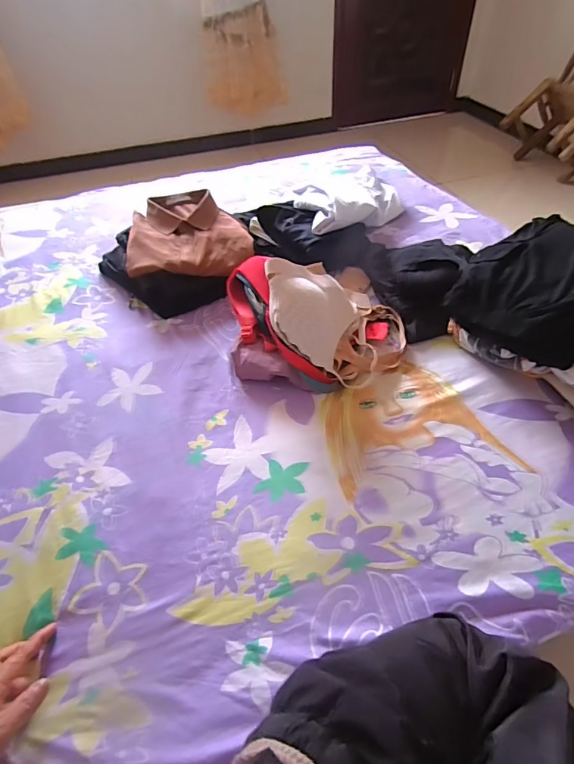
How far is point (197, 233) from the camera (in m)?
0.88
